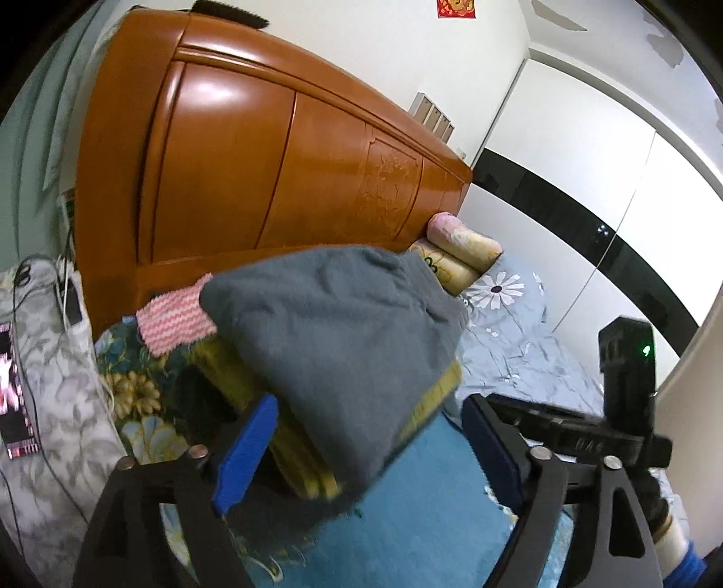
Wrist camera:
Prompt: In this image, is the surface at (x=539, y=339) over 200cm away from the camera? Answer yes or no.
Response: no

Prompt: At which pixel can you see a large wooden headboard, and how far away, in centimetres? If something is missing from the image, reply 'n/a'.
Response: (x=280, y=172), 55.2cm

